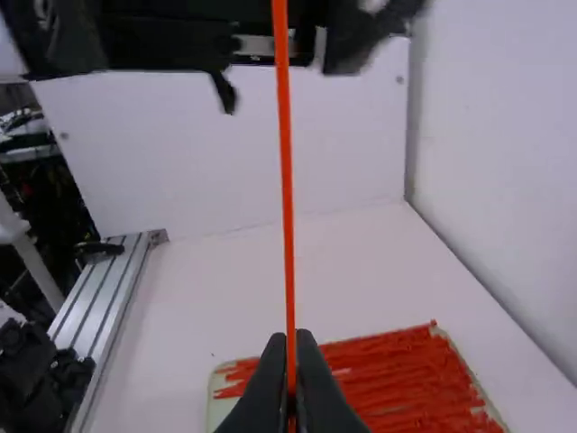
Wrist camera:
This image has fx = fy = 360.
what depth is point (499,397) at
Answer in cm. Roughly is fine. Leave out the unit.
47

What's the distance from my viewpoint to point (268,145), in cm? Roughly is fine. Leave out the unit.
81

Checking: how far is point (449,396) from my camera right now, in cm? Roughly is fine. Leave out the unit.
47

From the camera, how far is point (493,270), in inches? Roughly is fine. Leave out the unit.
25

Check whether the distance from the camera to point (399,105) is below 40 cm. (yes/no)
no

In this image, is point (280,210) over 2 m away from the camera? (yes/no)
no

